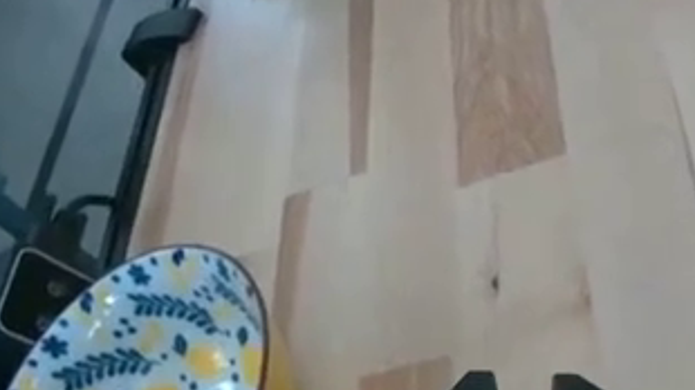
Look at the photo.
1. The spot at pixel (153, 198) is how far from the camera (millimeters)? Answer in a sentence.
In camera coordinates, the spot at pixel (153, 198) has a depth of 406 millimeters.
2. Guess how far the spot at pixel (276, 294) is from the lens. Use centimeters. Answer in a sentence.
The spot at pixel (276, 294) is at a depth of 31.7 centimeters.
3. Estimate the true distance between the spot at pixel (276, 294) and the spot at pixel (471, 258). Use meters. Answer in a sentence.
distance from the spot at pixel (276, 294) to the spot at pixel (471, 258) is roughly 0.090 meters
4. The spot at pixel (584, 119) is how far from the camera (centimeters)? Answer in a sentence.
The spot at pixel (584, 119) appears at a camera distance of 28.1 centimeters.
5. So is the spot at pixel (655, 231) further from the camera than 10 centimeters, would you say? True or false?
true
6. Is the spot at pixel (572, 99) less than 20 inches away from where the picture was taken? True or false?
true
